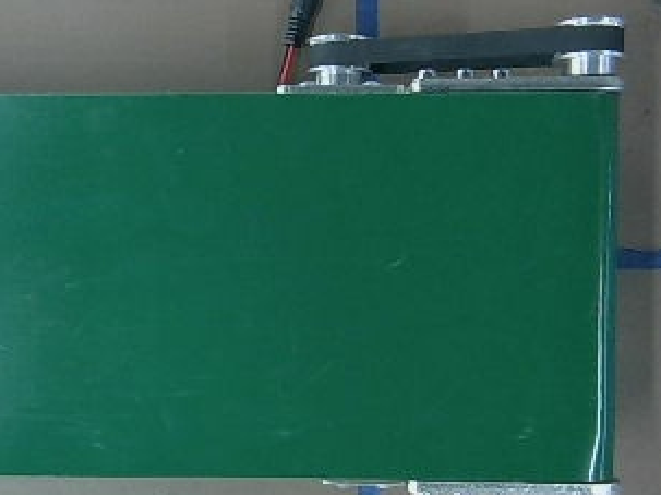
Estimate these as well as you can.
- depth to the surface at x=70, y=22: 17.9 in.
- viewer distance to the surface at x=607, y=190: 15.7 in.
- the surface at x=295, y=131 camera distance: 15.5 in.
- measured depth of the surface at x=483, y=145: 15.6 in.
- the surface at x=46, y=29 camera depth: 17.9 in.
